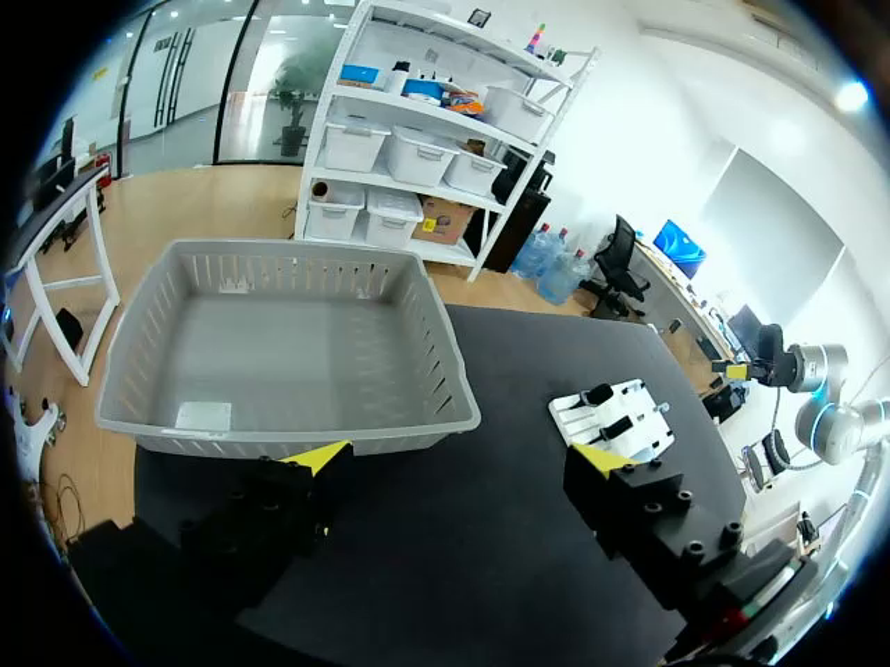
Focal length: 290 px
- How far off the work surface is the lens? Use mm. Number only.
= 271
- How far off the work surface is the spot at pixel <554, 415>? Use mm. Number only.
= 0
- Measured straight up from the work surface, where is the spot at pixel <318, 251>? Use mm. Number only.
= 70
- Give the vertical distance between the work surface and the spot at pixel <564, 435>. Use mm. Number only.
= 0
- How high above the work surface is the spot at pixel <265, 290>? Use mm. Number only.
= 18
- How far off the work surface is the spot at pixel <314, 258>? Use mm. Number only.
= 61
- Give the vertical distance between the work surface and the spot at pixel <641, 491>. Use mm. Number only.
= 222
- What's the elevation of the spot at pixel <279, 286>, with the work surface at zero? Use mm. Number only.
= 23
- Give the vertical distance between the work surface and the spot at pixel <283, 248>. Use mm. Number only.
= 72
